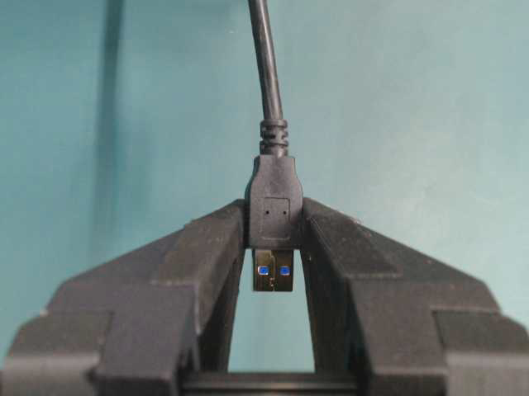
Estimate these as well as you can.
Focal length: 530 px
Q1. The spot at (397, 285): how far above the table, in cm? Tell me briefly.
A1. It's 15.8 centimeters up.

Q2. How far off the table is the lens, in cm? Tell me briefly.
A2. The camera is at 21.6 centimeters.

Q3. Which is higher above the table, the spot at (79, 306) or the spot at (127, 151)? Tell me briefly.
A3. It's the spot at (79, 306).

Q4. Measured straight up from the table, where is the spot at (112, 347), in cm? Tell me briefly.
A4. It's 16.0 centimeters up.

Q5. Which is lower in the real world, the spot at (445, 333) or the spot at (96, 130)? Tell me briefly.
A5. The spot at (96, 130) is lower.

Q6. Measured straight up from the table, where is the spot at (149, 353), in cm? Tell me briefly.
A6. It's 16.2 centimeters up.

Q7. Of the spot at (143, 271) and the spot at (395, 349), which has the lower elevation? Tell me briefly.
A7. It's the spot at (143, 271).

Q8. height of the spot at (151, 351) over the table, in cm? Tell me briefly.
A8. Its height is 16.1 centimeters.

